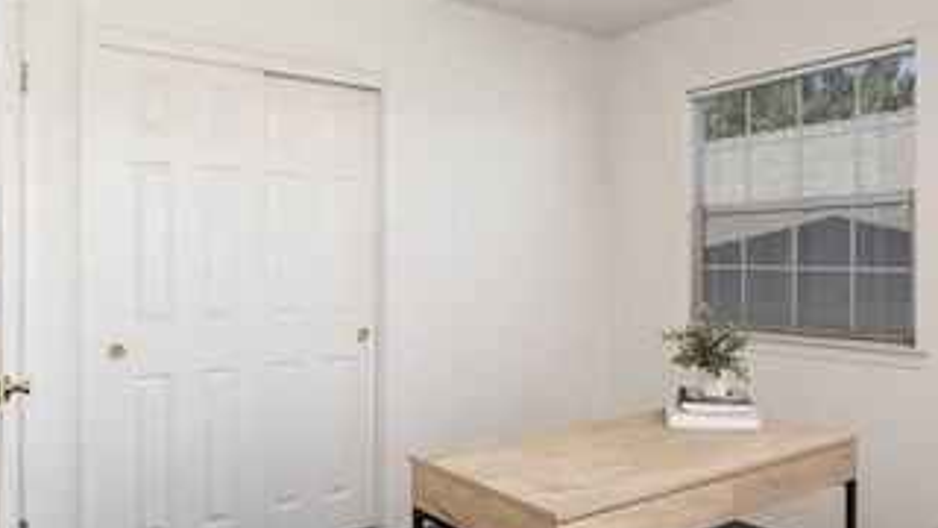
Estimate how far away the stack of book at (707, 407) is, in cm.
215.8
